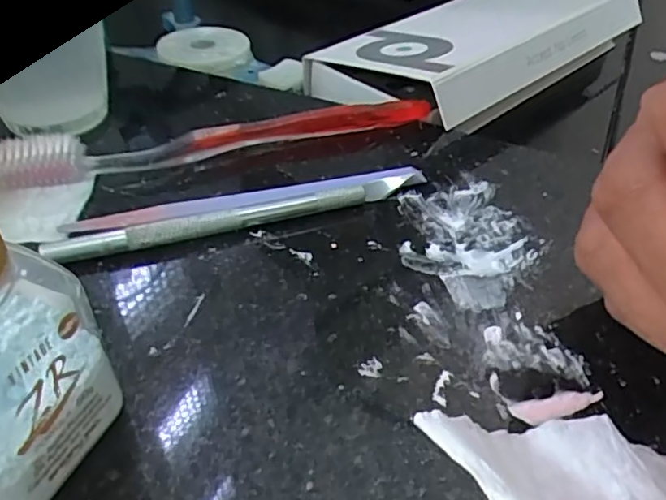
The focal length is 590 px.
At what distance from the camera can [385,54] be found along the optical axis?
0.30 m

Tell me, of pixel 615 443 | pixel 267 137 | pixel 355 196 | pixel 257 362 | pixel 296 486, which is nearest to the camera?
pixel 615 443

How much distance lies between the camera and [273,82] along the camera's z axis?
0.33 m

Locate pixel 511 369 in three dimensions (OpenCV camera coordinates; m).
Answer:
(0.052, 0.035, 0.170)

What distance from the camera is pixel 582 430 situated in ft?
0.41

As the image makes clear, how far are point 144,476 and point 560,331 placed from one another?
12.6cm

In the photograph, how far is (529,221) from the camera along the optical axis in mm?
222

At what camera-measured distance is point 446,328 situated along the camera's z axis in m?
0.18

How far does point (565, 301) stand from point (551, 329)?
0.01 meters

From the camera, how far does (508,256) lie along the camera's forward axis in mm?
206

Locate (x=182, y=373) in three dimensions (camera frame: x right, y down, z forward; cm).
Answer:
(-4.3, 3.5, 16.6)

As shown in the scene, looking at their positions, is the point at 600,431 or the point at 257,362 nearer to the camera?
the point at 600,431

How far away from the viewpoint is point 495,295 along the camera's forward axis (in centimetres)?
19.2

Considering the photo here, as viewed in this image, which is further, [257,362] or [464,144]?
[464,144]

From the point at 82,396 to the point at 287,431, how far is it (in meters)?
0.05

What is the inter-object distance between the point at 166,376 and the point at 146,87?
24.3 centimetres

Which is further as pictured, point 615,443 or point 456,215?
point 456,215

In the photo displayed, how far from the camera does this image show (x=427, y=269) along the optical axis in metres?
0.20

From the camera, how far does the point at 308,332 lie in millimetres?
179

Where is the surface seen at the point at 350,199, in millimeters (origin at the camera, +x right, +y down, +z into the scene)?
(7, -19, 223)

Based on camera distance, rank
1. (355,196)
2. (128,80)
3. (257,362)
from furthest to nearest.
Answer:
1. (128,80)
2. (355,196)
3. (257,362)

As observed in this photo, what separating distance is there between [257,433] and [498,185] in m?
0.14
